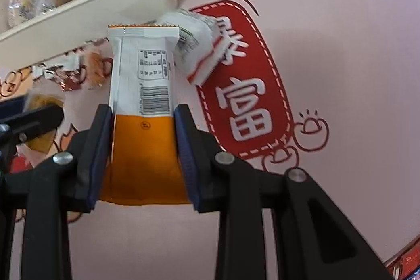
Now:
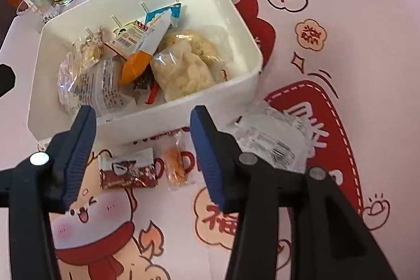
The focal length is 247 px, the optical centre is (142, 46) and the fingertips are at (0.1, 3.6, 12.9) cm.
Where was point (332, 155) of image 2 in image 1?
[252, 65]
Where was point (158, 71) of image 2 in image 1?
out of view
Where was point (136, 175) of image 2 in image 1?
[61, 78]
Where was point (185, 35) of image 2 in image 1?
out of view
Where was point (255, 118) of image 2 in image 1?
[165, 17]
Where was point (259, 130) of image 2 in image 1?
[167, 23]
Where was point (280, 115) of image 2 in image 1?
[187, 12]
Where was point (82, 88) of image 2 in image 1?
[28, 9]
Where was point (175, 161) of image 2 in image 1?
[95, 62]
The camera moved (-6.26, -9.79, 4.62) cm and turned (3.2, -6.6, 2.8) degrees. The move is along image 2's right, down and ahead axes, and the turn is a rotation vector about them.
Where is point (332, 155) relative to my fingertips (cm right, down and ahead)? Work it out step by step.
Match in image 1: (252, 65)
Lens distortion: too large to triangulate
Depth: about 20.1 cm
Right of the camera: about 22.0 cm
Down from the camera: about 12.6 cm
Offset = (right, down, depth) - fingertips = (22.0, 12.6, 20.1) - (0.1, 3.6, 12.9) = (21.9, 9.0, 7.2) cm
Is that point where the fingertips would close? no
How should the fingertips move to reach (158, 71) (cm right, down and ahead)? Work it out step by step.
Match in image 1: out of view, so can't triangulate
Depth: about 32.1 cm
Right of the camera = (x - centre x) * depth / focal length = (158 - 142) * 32.1 / 247 = 2.1 cm
Down from the camera = (y - centre y) * depth / focal length = (71 - 46) * 32.1 / 247 = 3.2 cm
Offset = (right, down, depth) - fingertips = (2.1, 3.2, 32.1) - (0.1, 3.6, 12.9) = (2.0, -0.4, 19.2) cm
Is that point where the fingertips would close? no
